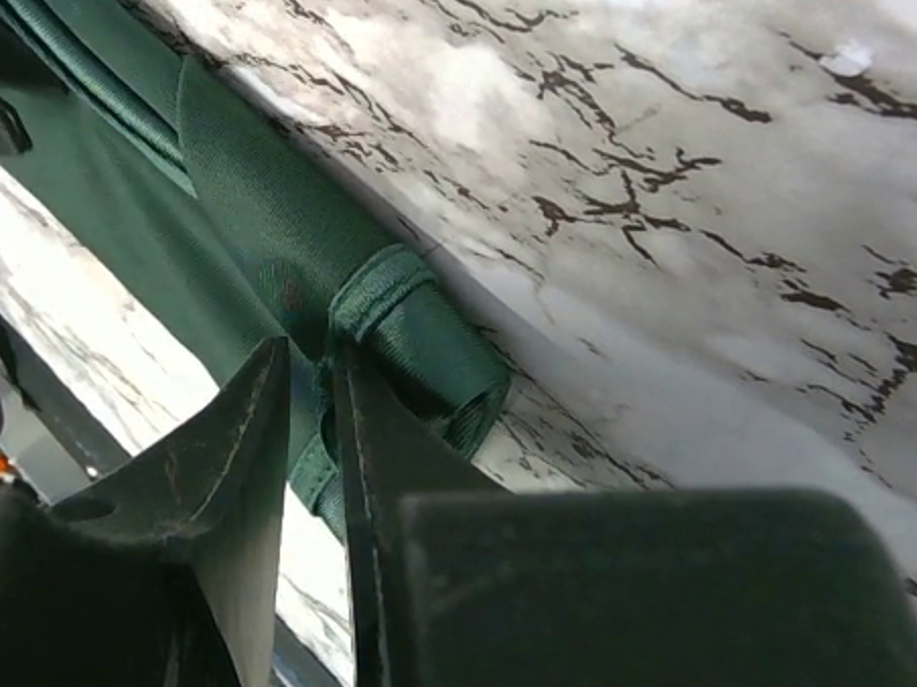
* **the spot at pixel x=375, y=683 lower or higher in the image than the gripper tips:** lower
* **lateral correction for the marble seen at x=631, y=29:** right
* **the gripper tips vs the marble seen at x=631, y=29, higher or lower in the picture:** lower
